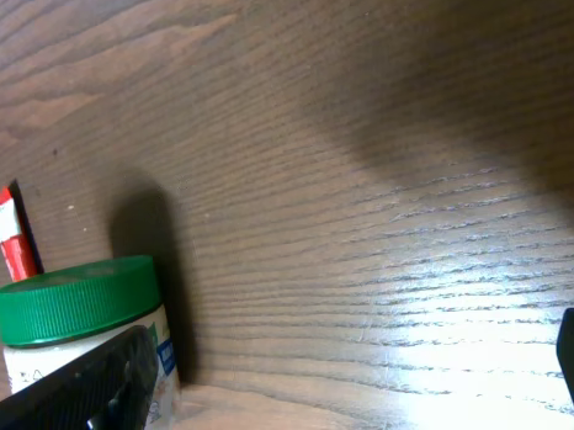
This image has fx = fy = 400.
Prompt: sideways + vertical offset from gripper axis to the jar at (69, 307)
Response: 4.6 in to the left; 1.5 in down

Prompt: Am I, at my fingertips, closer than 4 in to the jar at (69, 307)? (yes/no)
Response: no

